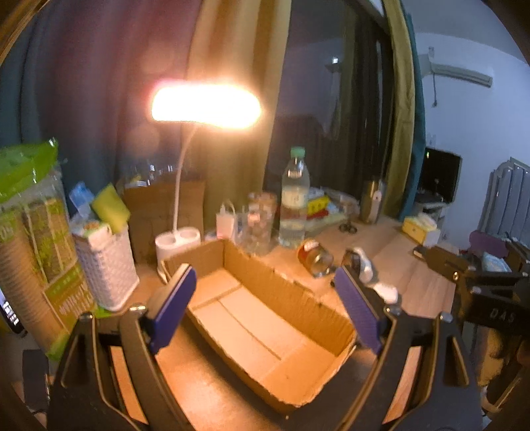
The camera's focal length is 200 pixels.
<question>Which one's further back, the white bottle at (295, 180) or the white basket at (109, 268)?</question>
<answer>The white bottle</answer>
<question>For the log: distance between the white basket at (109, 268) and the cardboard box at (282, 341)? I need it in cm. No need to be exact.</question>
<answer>27 cm</answer>
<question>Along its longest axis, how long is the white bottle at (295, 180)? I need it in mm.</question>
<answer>238 mm</answer>
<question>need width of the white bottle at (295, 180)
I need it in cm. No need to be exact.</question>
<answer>6 cm</answer>
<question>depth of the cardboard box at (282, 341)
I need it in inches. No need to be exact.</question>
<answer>9 in</answer>
